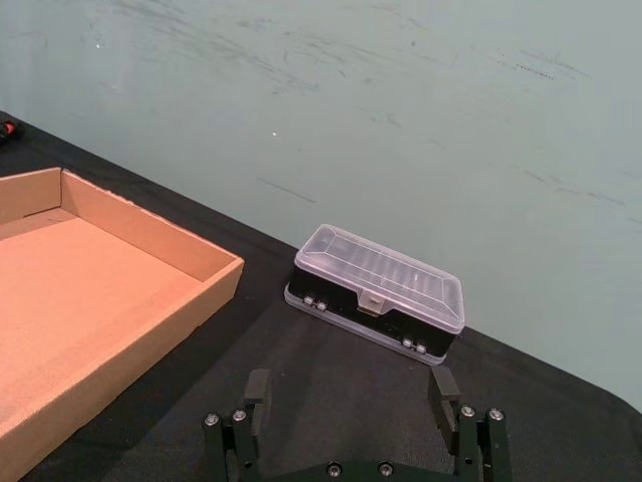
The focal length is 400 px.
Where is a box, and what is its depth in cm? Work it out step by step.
Pixel: (397, 301)
Endpoints: (295, 258), (462, 329)
Span in the image = √((462 - 295)² + (329 - 258)²) = 181 px
True span ≈ 15.2 cm
Depth = focal length · true span / span in the image = 400 · 15.2 / 181 = 33.6 cm
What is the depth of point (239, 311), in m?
0.329
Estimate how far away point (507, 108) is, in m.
0.568
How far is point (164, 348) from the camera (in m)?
0.257
